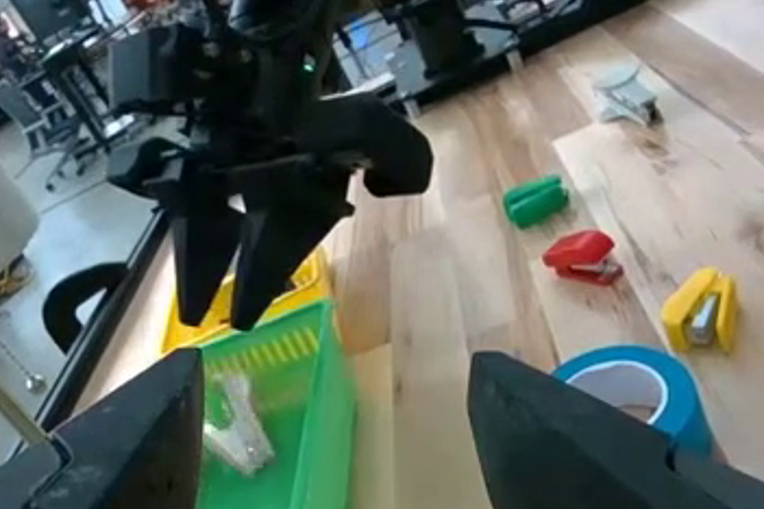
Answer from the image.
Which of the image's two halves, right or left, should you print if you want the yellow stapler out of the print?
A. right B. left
B
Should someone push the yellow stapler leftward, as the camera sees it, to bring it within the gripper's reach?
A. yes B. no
A
